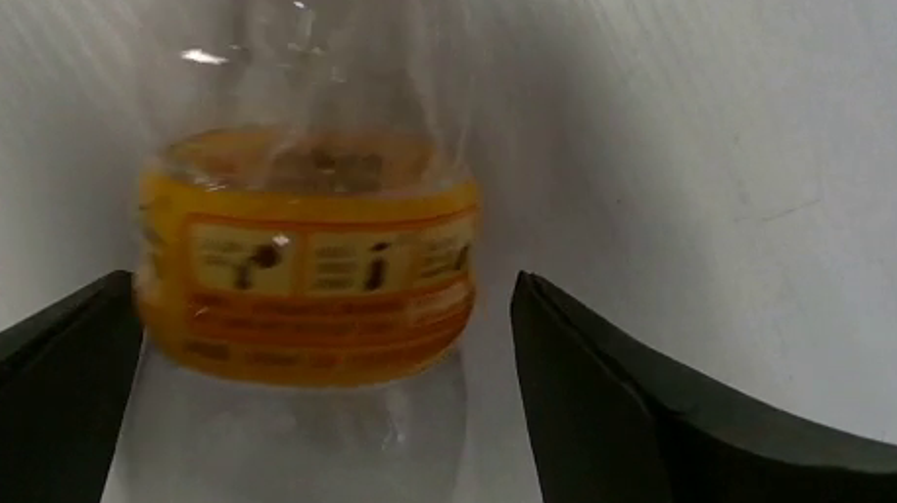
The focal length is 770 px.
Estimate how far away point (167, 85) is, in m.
0.15
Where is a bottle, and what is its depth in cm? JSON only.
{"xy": [308, 290], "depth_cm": 10.4}
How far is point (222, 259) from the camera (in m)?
0.10
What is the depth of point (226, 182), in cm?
10.5
